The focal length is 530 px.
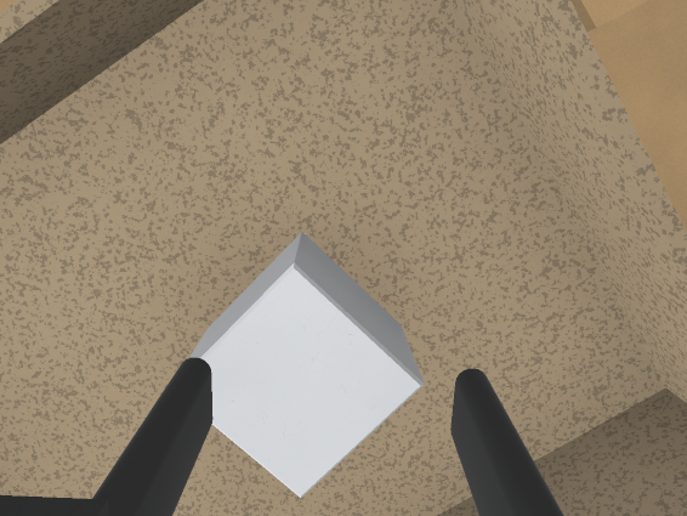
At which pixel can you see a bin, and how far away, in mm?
(358,146), 188 mm

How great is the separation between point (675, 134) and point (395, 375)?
139mm

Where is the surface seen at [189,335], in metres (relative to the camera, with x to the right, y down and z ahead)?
(-0.059, 0.030, 0.202)

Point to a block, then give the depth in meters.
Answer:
(305, 367), 0.150 meters

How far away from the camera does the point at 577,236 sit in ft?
0.65

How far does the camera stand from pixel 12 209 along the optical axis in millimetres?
189

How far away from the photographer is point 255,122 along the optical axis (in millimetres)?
185

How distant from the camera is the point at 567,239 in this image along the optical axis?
19.8 centimetres

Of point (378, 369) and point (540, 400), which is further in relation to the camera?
point (540, 400)

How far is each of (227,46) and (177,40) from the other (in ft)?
0.06

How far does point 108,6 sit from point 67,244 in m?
0.09

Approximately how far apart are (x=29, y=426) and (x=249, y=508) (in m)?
0.09

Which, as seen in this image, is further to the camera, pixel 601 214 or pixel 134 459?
pixel 601 214

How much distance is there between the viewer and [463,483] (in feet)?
0.72

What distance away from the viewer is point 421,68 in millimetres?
183

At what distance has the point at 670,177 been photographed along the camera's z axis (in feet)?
0.65

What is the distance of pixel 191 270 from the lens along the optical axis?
196 mm

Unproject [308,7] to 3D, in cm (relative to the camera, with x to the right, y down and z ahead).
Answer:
(-1.2, -8.4, 17.7)

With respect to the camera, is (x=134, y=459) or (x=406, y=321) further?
(x=406, y=321)
